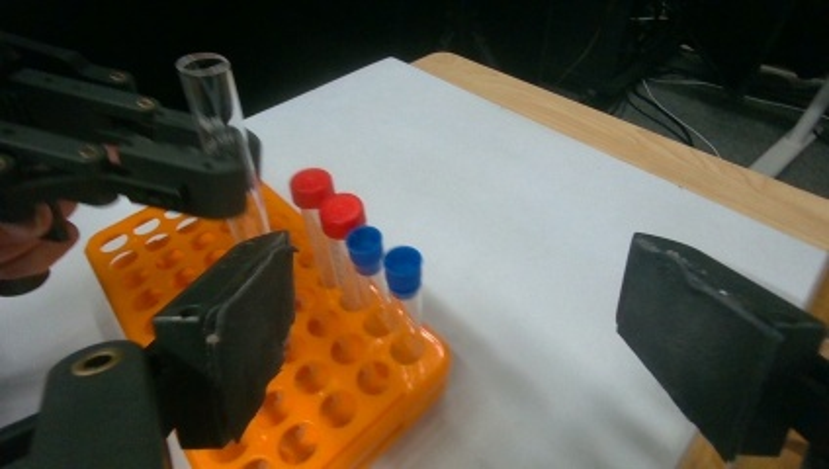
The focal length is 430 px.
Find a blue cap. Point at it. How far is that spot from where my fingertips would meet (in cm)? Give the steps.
Where the fingertips would meet: at (447, 266), depth ≈ 11.2 cm
Blue cap: at (403, 258), depth ≈ 17.4 cm
Ahead = object depth − fingertip depth = 17.4 − 11.2 = 6.2 cm
Right of the fingertips ≈ -1.3 cm
Down from the fingertips ≈ 0.1 cm
Distance = √(ahead² + right² + down²) = √(6.2² + (-1.3)² + 0.1²) = 6.3 cm
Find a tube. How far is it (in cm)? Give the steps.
Location: (206, 73)
Edges: (206, 150), (248, 138)
Size in pixels = √((248 − 206)² + (150 − 138)²) = 44 px
Real size ≈ 1.4 cm
Depth = focal length × real size / size in pixels = 430 × 1.4 / 44 = 13.7 cm
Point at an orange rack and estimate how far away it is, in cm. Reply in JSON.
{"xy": [349, 395], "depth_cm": 20.5}
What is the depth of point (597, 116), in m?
0.487
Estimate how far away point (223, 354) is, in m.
0.064
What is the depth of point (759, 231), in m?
0.323
